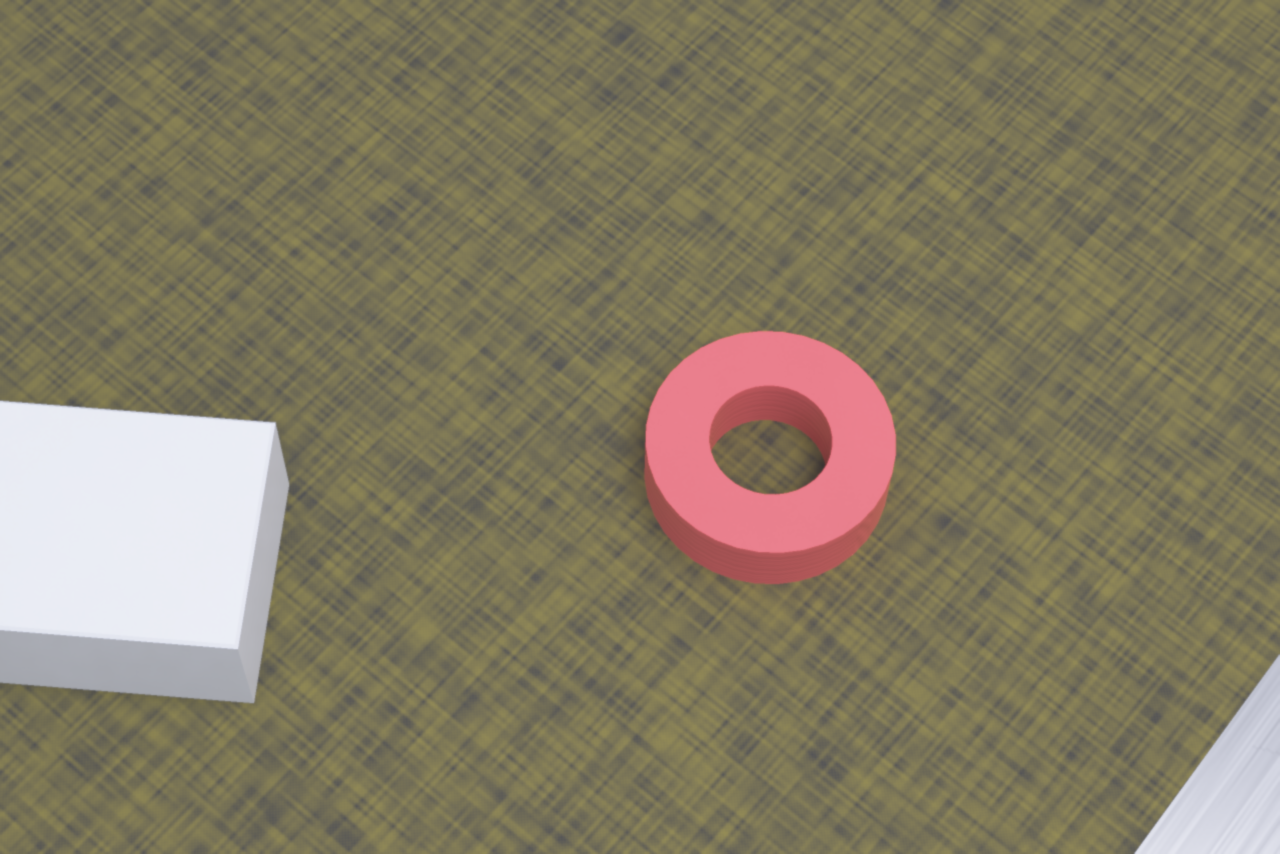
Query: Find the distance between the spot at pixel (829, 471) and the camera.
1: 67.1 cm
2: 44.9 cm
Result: 1
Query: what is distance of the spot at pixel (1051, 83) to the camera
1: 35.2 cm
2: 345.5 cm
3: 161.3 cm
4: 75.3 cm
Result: 4
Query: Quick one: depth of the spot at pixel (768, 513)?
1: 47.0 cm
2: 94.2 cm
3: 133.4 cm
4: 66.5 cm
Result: 4
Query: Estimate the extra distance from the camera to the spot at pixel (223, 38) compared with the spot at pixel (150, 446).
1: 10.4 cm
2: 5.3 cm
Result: 1
